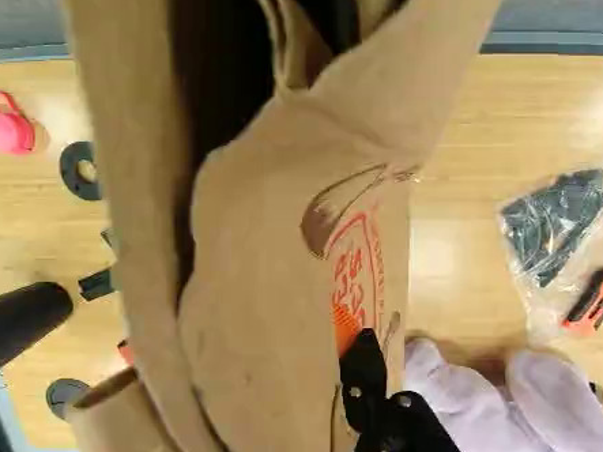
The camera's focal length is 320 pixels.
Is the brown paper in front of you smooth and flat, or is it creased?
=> The brown paper is creased and folded.
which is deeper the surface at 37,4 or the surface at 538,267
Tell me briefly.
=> Looks like the surface at 538,267.
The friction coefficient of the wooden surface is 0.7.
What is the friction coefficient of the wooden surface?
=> 0.7
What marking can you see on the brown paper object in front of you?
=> Red printed lettering
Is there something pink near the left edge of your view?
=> Yes, there is a pink object near the left edge.
